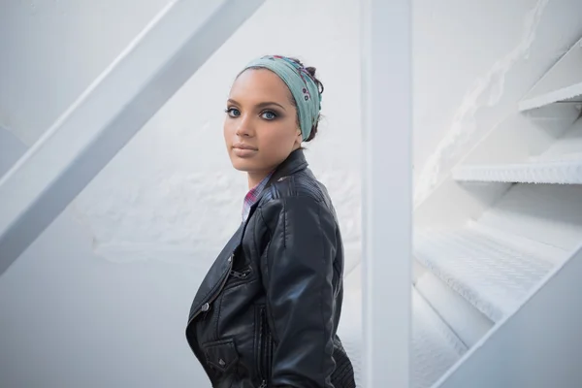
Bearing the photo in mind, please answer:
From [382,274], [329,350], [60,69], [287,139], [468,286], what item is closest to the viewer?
[382,274]

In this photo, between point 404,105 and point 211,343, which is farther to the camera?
point 211,343

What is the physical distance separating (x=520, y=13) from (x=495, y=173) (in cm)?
81

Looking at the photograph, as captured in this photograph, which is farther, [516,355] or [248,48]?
[248,48]

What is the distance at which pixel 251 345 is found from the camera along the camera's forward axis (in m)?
0.64

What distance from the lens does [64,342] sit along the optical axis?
1.76 meters

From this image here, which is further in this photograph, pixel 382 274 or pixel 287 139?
pixel 287 139

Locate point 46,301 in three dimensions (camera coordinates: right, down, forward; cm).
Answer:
(-81, 35, 174)

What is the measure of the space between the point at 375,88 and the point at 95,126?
0.31 m

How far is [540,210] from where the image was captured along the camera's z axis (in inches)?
51.6

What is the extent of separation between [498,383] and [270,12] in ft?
4.26

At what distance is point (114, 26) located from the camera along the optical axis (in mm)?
1643

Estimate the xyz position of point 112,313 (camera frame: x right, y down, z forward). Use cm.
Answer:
(-60, 40, 176)

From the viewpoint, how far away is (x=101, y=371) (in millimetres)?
1789

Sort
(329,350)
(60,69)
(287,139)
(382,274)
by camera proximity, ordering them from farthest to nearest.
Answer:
1. (60,69)
2. (287,139)
3. (329,350)
4. (382,274)

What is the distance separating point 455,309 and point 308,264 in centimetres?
77

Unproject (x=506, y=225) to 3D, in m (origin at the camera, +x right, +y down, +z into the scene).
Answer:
(0.58, 0.09, 1.42)

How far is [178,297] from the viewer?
1.77 metres

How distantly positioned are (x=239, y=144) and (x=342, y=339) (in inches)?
27.9

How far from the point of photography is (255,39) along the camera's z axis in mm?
1693

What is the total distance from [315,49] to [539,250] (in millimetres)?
926

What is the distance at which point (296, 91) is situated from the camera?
715 millimetres

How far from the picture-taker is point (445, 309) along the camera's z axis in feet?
4.17
